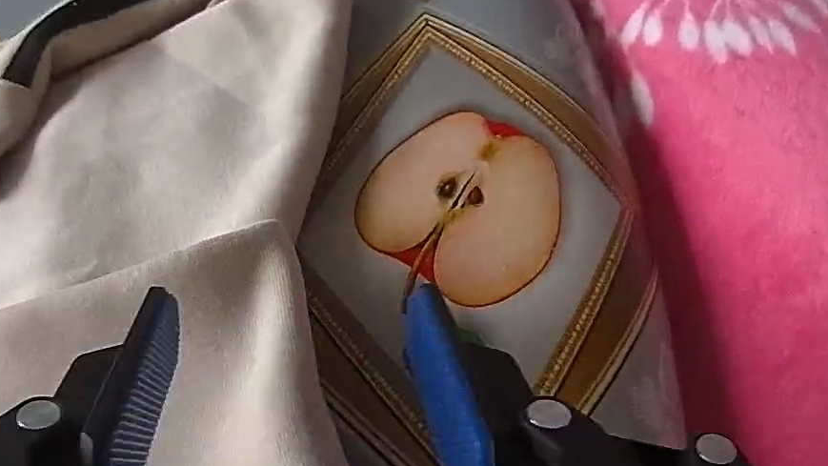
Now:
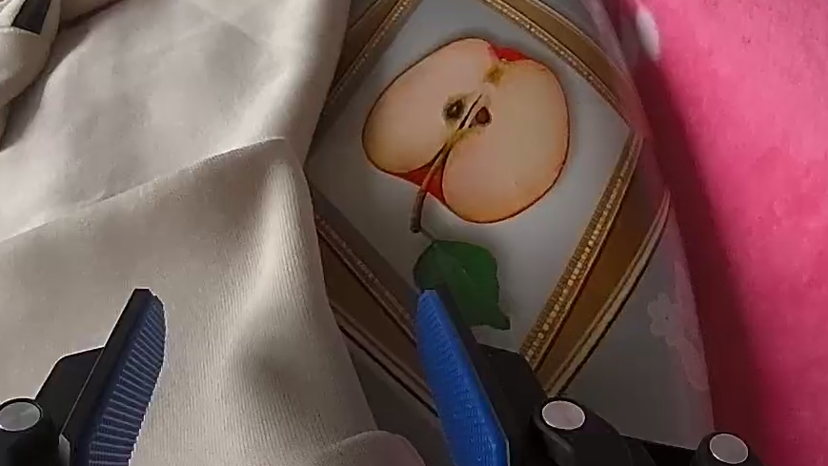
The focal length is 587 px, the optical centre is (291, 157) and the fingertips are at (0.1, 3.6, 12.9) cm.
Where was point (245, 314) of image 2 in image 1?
[240, 401]
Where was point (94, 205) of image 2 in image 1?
[87, 280]
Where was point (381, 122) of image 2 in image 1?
[374, 198]
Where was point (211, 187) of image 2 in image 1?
[205, 270]
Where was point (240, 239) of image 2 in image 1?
[234, 324]
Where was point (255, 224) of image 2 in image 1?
[249, 309]
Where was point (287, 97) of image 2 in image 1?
[280, 174]
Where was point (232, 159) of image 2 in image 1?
[226, 243]
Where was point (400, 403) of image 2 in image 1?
out of view
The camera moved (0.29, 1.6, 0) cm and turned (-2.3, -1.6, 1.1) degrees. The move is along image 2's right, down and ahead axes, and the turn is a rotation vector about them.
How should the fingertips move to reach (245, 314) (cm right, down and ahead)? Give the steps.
Match in image 1: (240, 401)
Lens distortion: too large to triangulate
Depth by eye ≈ 13.3 cm
Right of the camera = (x − centre x) × depth ÷ focal length = (245 − 291) × 13.3 ÷ 587 = -1.0 cm
Down from the camera = (y − centre y) × depth ÷ focal length = (314 − 157) × 13.3 ÷ 587 = 3.6 cm
Offset = (right, down, depth) − fingertips = (-1.0, 3.6, 13.3) − (0.1, 3.6, 12.9) = (-1.1, 0.0, 0.4) cm
Between the fingers? yes
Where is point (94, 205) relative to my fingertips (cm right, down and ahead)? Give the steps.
Match in image 1: (87, 280)
Lens distortion: too large to triangulate
Depth by eye ≈ 15.9 cm
Right of the camera ≈ -5.6 cm
Down from the camera ≈ 1.3 cm
Offset = (right, down, depth) − fingertips = (-5.6, 1.3, 15.9) − (0.1, 3.6, 12.9) = (-5.7, -2.3, 3.0) cm
Between the fingers? no
